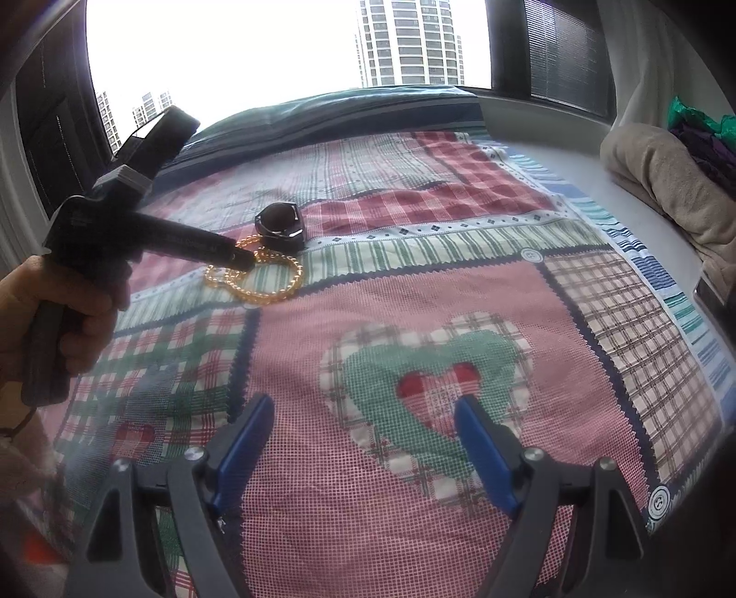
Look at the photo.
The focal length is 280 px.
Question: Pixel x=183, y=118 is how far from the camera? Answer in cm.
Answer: ~11.4 centimeters

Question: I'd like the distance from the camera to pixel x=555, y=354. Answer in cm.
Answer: ~15.3 centimeters

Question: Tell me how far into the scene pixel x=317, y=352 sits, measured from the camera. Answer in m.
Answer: ~0.177 meters

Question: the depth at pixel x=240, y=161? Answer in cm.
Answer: ~55.2 centimeters

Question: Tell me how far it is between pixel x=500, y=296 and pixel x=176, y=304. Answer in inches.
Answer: ~11.6 inches

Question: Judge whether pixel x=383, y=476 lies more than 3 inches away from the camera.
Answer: Yes

